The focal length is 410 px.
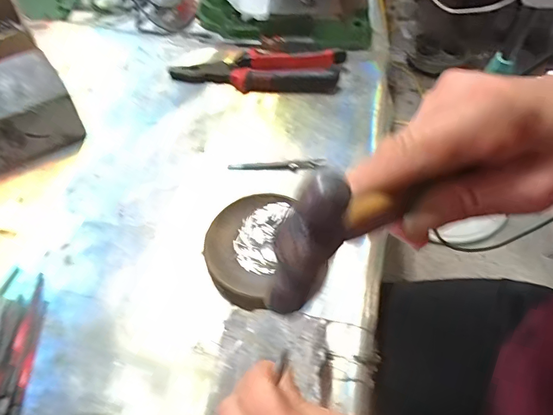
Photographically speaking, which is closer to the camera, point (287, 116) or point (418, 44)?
point (287, 116)

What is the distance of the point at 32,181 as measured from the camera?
0.443 m

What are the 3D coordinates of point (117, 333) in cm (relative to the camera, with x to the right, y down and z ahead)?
(-13.6, 10.7, 34.8)

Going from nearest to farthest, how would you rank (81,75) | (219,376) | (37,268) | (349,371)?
(219,376)
(349,371)
(37,268)
(81,75)

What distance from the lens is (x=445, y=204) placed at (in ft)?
0.559

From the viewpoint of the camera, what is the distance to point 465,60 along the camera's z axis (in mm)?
1353

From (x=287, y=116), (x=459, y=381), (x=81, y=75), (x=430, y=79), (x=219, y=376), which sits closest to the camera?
(x=219, y=376)

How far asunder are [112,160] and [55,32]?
0.918 ft

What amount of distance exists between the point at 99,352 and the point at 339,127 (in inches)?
13.53

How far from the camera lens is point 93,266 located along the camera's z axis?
38.4cm

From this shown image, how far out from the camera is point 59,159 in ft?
1.517

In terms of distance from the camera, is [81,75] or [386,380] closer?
[386,380]

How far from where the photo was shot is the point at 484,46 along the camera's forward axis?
135.2 cm

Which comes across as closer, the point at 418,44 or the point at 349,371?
the point at 349,371

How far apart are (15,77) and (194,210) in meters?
0.251

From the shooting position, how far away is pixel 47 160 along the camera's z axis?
0.462 meters

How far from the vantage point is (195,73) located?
20.56 inches

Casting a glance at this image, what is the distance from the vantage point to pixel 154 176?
449mm

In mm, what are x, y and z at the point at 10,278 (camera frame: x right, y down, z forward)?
(-242, 64, 371)

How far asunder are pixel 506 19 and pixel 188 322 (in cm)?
136.0

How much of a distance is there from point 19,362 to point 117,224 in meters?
0.143

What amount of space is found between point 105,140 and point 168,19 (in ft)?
0.873

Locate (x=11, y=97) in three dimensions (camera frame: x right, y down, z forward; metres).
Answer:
(-0.278, -0.116, 0.429)
